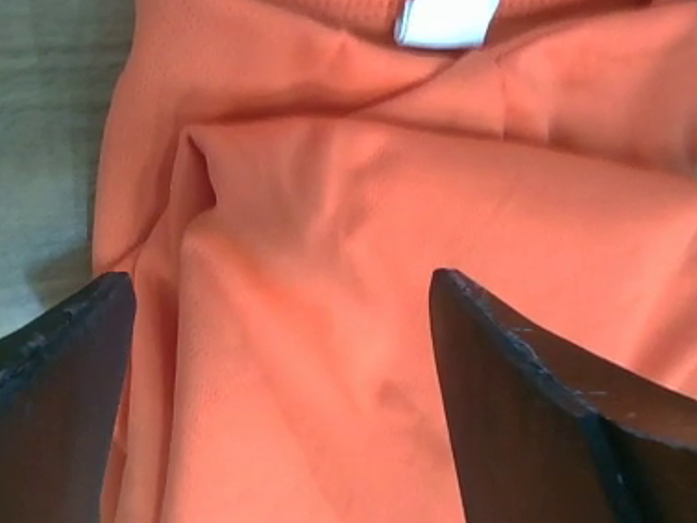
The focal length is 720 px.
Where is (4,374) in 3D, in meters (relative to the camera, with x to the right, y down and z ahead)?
(-0.044, 0.014, 0.089)

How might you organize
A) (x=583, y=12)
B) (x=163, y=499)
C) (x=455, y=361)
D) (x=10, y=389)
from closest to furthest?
(x=10, y=389), (x=455, y=361), (x=163, y=499), (x=583, y=12)

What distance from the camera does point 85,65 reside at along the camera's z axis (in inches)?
6.43

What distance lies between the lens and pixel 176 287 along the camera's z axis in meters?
0.17

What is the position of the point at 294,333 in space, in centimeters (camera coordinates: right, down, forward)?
(-1.4, 1.7, 17.8)

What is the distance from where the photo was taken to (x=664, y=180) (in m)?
0.21

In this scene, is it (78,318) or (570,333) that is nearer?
(78,318)

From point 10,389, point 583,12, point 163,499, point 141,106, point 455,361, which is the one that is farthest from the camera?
point 583,12

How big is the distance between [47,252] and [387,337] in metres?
0.09

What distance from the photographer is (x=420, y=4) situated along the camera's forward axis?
17.9cm

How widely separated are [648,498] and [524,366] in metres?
0.03

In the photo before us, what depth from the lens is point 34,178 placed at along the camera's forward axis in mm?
167

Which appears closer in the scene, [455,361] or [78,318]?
[78,318]

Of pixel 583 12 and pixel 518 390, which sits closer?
pixel 518 390

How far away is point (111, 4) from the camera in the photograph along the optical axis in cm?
16.1

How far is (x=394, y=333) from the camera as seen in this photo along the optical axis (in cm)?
19.1

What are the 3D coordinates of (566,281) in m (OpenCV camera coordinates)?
(0.060, 0.005, 0.209)

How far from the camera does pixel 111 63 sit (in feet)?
0.54

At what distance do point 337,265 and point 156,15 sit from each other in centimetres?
7.1

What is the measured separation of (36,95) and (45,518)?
0.10 meters

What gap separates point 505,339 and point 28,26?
124 millimetres

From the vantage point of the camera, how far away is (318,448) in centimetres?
19.8

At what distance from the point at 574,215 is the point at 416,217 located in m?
0.05
